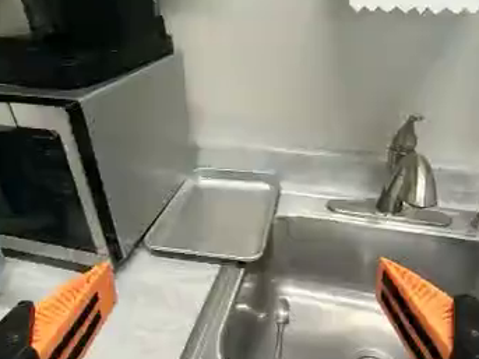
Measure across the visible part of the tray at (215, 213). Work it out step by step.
Actual span: about 21.9 cm
Edge pixels: (166, 209), (272, 219)
Span in the image = sqrt((272 - 166)^2 + (219 - 209)^2) = 106 px
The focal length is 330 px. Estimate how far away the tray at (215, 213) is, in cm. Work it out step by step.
Distance = focal length * actual span / span in the image = 330 * 21.9 / 106 = 68.2 cm
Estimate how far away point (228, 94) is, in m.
0.758
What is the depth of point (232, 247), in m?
0.609
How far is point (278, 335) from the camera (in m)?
0.677
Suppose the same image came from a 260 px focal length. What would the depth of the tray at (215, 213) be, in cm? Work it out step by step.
Distance = focal length * actual span / span in the image = 260 * 21.9 / 106 = 53.7 cm
